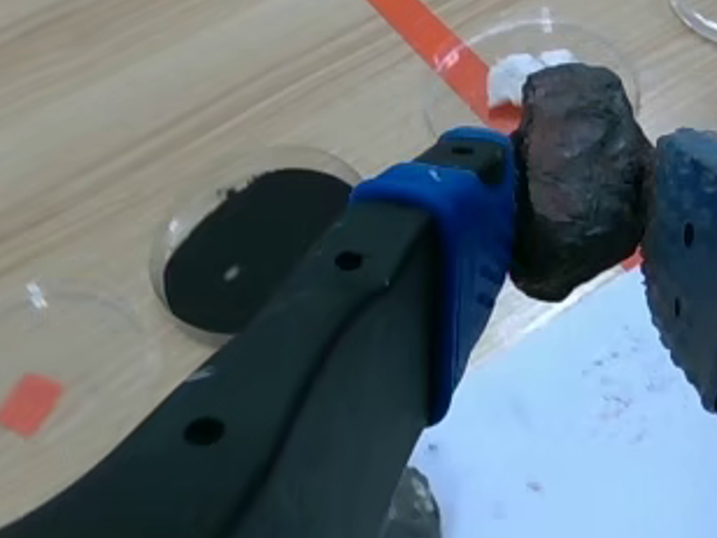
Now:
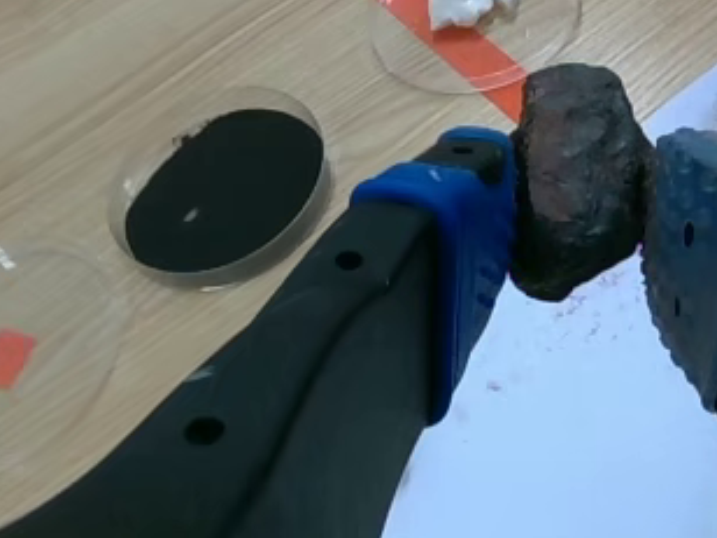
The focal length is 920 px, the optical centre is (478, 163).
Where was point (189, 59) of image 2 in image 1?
[239, 109]
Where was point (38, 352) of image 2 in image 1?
[65, 400]
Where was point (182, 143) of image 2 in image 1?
[227, 196]
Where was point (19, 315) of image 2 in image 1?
[48, 359]
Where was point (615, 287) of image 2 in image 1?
[663, 393]
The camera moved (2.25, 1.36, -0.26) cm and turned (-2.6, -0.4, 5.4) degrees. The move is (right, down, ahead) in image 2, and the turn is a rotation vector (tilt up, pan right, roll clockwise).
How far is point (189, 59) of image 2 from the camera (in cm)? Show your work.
Same point in image 1: (239, 109)
Lens distortion: small
With the camera's turn undone = (239, 109) rotated by (2.6, 0.4, -5.4) degrees = (239, 90)
Parallax in x = 239 − 189 = 50 px
Pixels from centre = 239 − 478 = -239 px
Depth = (focal length × move right − pixels from centre × move ahead) / parallax = (920 × 2.25 − (-239) × (-0.26)) / 50 = (2070 − 62.14) / 50 = 2007.86 / 50 = 40.2 cm
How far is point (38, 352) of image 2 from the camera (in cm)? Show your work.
Same point in image 1: (65, 400)
Lens distortion: small
With the camera's turn undone = (65, 400) rotated by (2.6, 0.4, -5.4) degrees = (99, 392)
Parallax in x = 99 − 38 = 61 px
Pixels from centre = 99 − 478 = -379 px
Depth = (focal length × move right − pixels from centre × move ahead) / parallax = (920 × 2.25 − (-379) × (-0.26)) / 61 = (2070 − 98.54) / 61 = 1971.46 / 61 = 32.3 cm
